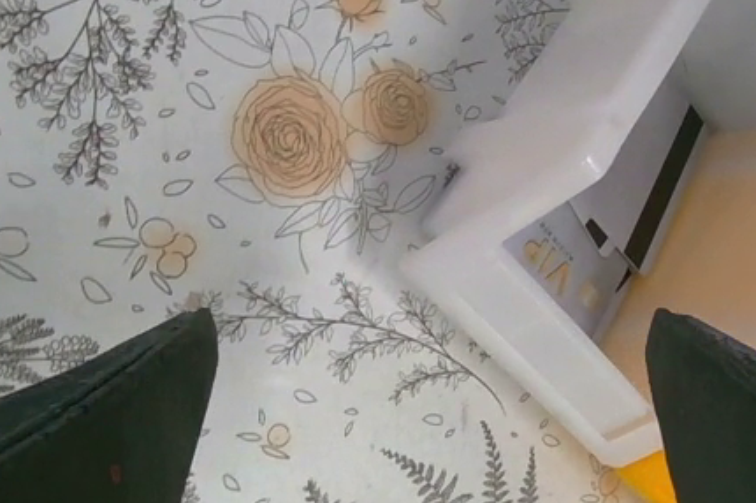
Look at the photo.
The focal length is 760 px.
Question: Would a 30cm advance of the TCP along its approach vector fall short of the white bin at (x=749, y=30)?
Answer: No.

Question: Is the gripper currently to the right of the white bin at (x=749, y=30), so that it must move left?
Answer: No.

